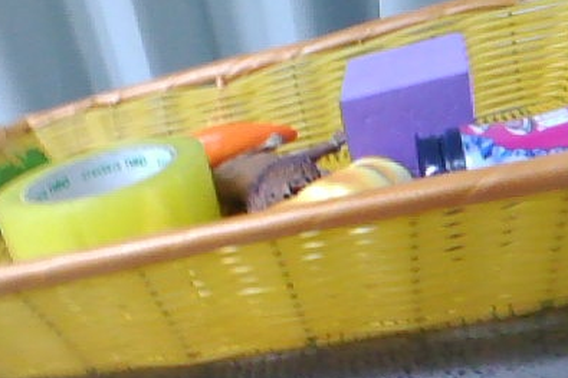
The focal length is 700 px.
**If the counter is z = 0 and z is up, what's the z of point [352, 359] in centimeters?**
0.0

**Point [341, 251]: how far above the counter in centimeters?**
5.8

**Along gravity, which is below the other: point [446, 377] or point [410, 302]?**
point [446, 377]

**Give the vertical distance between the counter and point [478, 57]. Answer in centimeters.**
4.4

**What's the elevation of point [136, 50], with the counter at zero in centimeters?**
6.4

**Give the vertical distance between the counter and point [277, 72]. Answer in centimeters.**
5.9

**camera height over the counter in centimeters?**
15.9

